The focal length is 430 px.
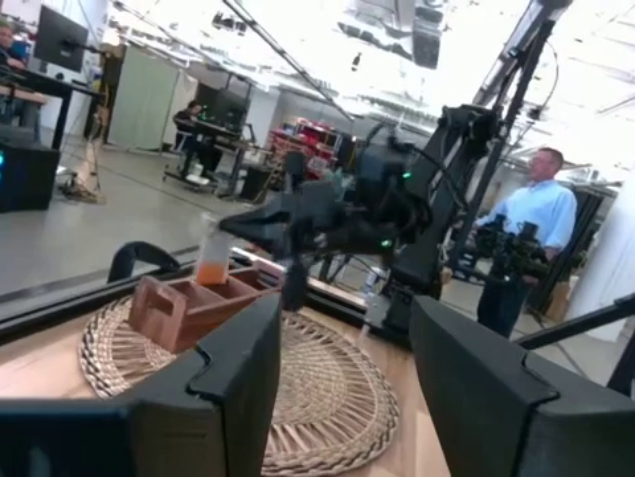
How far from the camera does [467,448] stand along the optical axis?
0.077 meters

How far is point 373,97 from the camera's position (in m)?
5.182

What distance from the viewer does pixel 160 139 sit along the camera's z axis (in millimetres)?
5317

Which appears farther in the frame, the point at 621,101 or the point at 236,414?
the point at 621,101

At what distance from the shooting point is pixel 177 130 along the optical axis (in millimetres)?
5331

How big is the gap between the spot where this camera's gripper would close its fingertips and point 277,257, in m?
0.389

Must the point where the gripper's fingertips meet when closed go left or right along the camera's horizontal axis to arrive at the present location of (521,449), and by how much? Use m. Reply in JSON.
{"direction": "right", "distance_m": 0.020}

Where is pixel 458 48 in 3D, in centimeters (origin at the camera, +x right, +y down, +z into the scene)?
(154.5, -208.3, 469.7)

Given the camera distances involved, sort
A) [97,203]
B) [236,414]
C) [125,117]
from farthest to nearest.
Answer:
[125,117] > [97,203] > [236,414]

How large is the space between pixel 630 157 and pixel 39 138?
569.0 cm

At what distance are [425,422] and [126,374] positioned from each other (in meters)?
0.351

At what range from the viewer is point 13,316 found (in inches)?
16.68

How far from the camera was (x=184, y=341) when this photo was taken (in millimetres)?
483

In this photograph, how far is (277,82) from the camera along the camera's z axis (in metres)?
5.318

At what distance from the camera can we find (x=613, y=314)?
2.219 feet

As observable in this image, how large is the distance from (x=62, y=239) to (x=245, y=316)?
3.369 m

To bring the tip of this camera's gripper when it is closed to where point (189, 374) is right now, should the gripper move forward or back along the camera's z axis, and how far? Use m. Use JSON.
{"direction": "back", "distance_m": 0.046}

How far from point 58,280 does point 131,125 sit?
3294 millimetres

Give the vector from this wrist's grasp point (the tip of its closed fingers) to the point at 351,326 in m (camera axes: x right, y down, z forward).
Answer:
(0.050, 0.136, 0.649)

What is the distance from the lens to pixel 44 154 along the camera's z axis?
10.562 feet

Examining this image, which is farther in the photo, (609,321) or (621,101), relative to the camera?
(621,101)

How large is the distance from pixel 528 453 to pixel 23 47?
4284 mm

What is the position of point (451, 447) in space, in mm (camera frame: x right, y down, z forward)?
(26, 41, 83)

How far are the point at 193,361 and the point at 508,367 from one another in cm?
5.1

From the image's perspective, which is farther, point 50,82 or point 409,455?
point 50,82

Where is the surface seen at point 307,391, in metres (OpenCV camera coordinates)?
(-0.012, 0.177, 0.494)

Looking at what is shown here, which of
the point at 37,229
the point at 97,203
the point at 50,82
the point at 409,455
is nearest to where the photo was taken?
the point at 409,455
